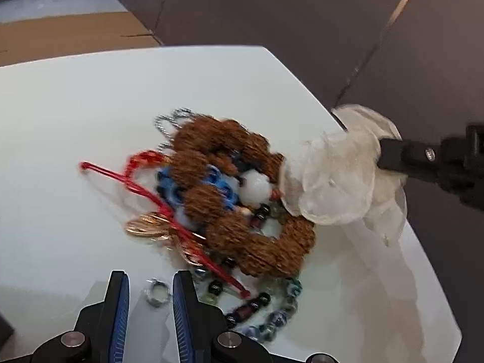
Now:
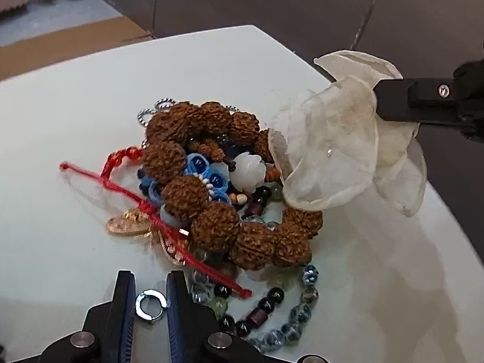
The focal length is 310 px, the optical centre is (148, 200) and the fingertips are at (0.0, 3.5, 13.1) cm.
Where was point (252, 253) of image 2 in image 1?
[257, 261]
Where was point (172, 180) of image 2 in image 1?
[194, 186]
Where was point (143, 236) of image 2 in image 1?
[161, 238]
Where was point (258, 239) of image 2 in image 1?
[264, 249]
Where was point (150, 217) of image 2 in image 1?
[169, 220]
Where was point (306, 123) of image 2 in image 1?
[318, 158]
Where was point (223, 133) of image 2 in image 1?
[236, 150]
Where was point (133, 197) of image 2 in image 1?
[153, 199]
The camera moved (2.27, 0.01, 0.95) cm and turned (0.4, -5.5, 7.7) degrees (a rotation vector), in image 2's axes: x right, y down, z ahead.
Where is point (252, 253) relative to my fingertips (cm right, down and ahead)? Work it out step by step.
Match in image 1: (257, 261)
Lens distortion: small
Corrected for the turn = (257, 261) rotated by (-0.4, 5.5, -7.7) degrees = (300, 248)
Disparity in x = 300 - 252 = 48 px
Pixels from centre = 300 - 148 = 152 px
Depth = (focal length * move right - pixels from centre * move ahead) / disparity = (310 * 2.27 - 152 * 0.95) / 48 = (703.7 - 144.4) / 48 = 559.3 / 48 = 11.7 cm
Right of the camera ≈ 4.1 cm
Down from the camera ≈ 2.1 cm
Offset = (right, down, depth) - fingertips = (4.1, 2.1, 11.7) - (0.0, 3.5, 13.1) = (4.1, -1.4, -1.4) cm
Between the fingers? maybe
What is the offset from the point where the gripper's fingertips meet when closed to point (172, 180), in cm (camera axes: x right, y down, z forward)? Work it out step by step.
Match in image 1: (194, 186)
Lens distortion: small
Corrected for the turn = (194, 186) rotated by (-0.4, 5.5, -7.7) degrees = (223, 180)
Disparity in x = 223 - 172 = 51 px
Pixels from centre = 223 - 148 = 75 px
Depth = (focal length * move right - pixels from centre * move ahead) / disparity = (310 * 2.27 - 75 * 0.95) / 51 = (703.7 - 71.25) / 51 = 632.45 / 51 = 12.4 cm
Right of the camera = (x - centre x) * depth / focal length = (172 - 148) * 12.4 / 310 = 1.0 cm
Down from the camera = (y - centre y) * depth / focal length = (180 - 200) * 12.4 / 310 = -0.8 cm
Offset = (right, down, depth) - fingertips = (1.0, -0.8, 12.4) - (0.0, 3.5, 13.1) = (1.0, -4.3, -0.7) cm
Between the fingers? no
